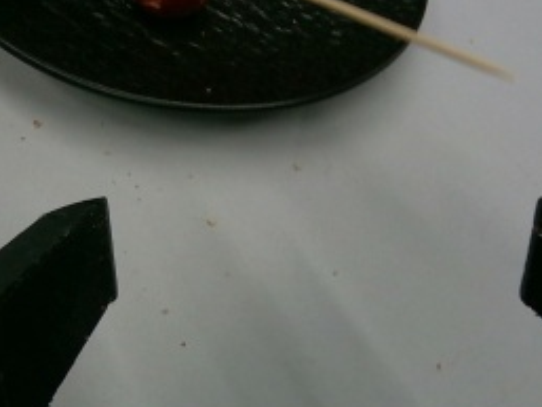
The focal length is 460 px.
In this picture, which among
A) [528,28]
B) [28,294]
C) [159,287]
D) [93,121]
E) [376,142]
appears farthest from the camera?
[528,28]

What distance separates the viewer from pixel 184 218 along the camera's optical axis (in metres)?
0.153

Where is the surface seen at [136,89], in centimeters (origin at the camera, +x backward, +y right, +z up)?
(-14.5, -4.3, 3.7)

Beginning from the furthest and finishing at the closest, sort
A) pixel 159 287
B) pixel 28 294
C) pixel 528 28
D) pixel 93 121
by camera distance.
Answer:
pixel 528 28, pixel 93 121, pixel 159 287, pixel 28 294

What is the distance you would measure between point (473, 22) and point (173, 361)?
0.716ft

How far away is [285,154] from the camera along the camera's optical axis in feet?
0.566

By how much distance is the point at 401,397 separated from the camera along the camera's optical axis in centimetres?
14.1

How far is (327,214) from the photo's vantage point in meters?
0.165

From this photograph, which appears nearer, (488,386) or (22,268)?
(22,268)

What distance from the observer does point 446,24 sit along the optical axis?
0.749ft

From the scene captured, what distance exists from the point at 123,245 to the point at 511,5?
242mm

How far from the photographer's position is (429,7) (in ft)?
0.760

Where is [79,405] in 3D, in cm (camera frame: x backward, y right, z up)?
(-12.3, -5.0, -5.3)

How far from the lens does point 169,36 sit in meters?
0.172

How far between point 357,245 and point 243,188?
0.147ft

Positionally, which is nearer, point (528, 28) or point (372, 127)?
point (372, 127)

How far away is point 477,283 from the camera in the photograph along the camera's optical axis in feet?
0.539

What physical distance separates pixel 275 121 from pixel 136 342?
0.094 metres

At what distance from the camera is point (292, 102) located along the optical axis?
15.4 cm

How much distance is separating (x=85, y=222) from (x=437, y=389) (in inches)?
4.70

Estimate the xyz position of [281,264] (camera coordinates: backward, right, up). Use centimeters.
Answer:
(-15.3, 0.3, -2.0)

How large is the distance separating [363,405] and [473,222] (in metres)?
0.083
